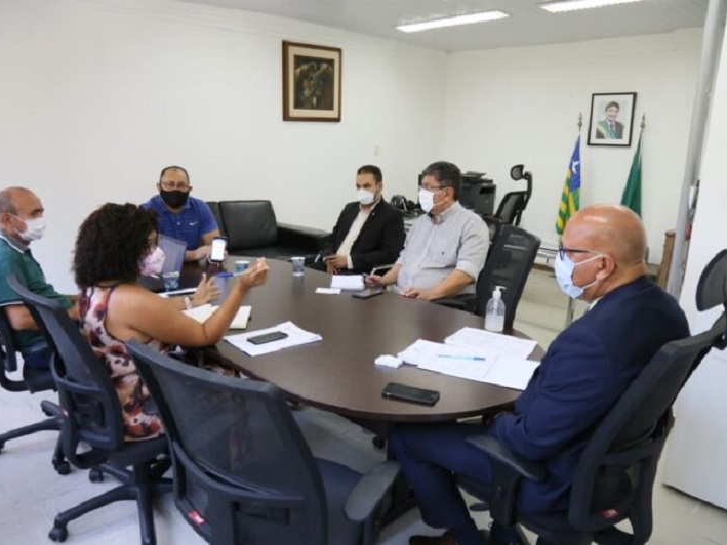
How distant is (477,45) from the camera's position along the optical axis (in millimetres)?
6418

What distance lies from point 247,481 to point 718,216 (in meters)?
2.17

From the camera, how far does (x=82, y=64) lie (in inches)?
162

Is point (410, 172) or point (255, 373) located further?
point (410, 172)

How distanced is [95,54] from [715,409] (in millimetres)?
4552

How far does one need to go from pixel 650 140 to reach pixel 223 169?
4255 mm

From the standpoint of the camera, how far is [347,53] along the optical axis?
579cm

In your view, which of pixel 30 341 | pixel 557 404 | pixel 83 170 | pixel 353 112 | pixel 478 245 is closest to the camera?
pixel 557 404

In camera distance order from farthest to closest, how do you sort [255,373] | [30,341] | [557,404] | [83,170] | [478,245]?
[83,170]
[478,245]
[30,341]
[255,373]
[557,404]

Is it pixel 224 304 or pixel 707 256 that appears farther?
pixel 707 256

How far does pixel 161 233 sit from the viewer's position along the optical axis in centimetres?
333

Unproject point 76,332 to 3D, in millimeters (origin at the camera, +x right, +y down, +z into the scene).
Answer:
(-837, 175, 1573)

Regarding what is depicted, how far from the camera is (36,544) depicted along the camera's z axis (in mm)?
1926

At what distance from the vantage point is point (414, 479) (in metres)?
1.65

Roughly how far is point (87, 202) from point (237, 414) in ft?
12.6

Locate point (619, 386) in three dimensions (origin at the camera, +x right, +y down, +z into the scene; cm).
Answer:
(59, 26, 127)

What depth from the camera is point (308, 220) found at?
596cm

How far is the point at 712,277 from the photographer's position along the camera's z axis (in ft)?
4.45

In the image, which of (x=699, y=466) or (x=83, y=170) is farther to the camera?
(x=83, y=170)

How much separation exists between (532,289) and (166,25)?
13.8 ft

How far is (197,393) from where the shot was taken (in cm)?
115

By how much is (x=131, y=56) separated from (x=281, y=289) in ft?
9.59

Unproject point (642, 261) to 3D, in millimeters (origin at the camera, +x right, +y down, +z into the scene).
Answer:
(714, -28, 1425)
